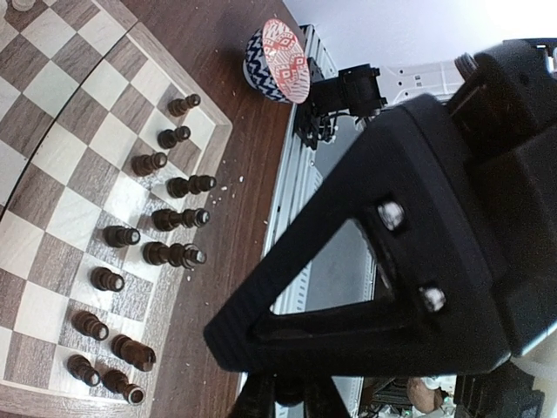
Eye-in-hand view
Work out whether the point at (231, 367) or the point at (126, 190) is the more distant one.
point at (126, 190)

is the camera less than 9.5 centimetres away from the point at (150, 221)
No

What's the depth to the point at (306, 161), in centimeters? Leave out the unit.
48.3

What distance is there between the point at (126, 190) and the point at (306, 161), in centimeters? Leave out the unit.
34.2

Could you estimate how far the point at (216, 113) is from the camera, in centimeters? Leave out the unit.
26.7

Tell me which of the point at (256, 175) and the point at (144, 284) is more distant from the lens.
point at (256, 175)

how far is it the point at (216, 113) to the point at (144, 284)
Measure in centimeters. Leave out the unit.
17.1

